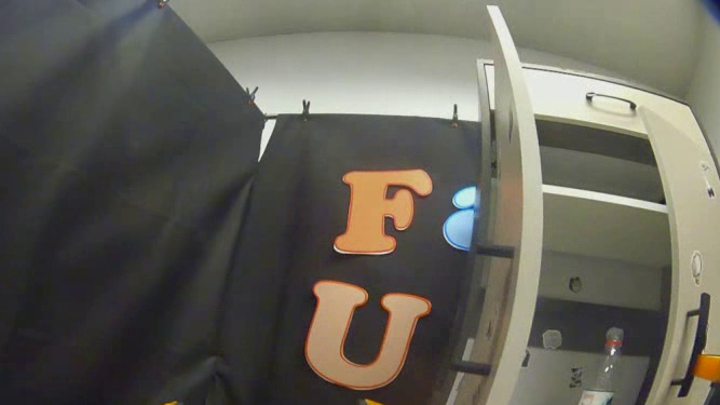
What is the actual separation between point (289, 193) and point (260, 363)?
0.58 meters

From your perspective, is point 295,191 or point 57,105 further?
point 295,191

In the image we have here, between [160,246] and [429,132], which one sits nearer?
[160,246]

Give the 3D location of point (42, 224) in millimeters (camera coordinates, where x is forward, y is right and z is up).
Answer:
(372, -490, -24)

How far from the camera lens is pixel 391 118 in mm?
1146

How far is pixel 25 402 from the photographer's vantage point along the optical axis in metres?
0.26

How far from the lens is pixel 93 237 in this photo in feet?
1.57

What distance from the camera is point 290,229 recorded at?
99.0 cm

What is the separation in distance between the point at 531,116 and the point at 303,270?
2.572ft

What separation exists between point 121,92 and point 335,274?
72.1 cm

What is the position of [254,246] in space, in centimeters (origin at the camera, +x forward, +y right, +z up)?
(94.7, -30.1, -14.3)

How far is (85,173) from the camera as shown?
1.524 ft

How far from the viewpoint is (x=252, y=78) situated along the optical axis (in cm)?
169.2

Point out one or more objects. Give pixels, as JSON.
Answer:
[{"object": "cabinet", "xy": [589, 201]}, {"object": "bottle", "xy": [594, 390]}]

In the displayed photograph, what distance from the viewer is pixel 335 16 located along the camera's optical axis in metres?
1.80

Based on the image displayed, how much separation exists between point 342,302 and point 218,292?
334mm

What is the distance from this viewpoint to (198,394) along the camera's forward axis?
0.67 metres

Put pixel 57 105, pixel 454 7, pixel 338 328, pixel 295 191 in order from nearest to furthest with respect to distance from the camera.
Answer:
pixel 57 105 < pixel 338 328 < pixel 295 191 < pixel 454 7
